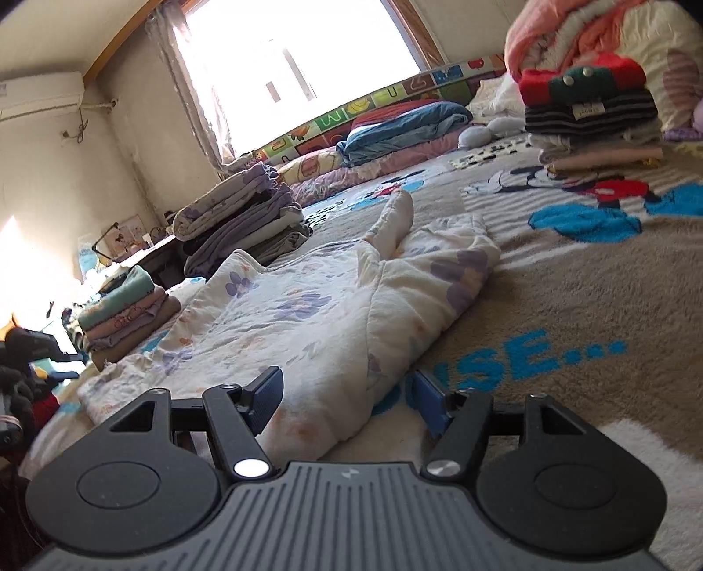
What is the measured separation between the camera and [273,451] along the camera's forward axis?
138mm

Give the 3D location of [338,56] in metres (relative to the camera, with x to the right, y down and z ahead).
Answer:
(-0.054, -1.405, 1.546)

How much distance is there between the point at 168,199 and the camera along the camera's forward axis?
6.968 ft

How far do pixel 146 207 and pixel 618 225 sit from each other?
2719 mm

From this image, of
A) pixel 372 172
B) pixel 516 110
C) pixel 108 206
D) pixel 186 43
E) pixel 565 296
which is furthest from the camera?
pixel 108 206

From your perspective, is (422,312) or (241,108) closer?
(422,312)

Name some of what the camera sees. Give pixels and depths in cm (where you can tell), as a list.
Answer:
- Mickey Mouse blanket (571, 298): 15.5 cm
- white floral garment (325, 316)

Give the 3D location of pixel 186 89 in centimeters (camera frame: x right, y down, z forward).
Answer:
(-99.0, -127.9, 154.5)

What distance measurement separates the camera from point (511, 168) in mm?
476

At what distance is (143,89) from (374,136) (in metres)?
1.906

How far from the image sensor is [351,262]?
35.8 cm

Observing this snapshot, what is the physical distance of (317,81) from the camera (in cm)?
163.3

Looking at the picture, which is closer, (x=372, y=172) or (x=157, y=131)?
(x=372, y=172)

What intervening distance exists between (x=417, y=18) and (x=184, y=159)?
68.54 inches

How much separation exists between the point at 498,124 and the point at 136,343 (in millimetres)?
1177

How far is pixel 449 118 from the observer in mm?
1117

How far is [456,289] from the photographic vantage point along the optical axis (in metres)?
0.190

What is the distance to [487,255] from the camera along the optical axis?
20.1cm
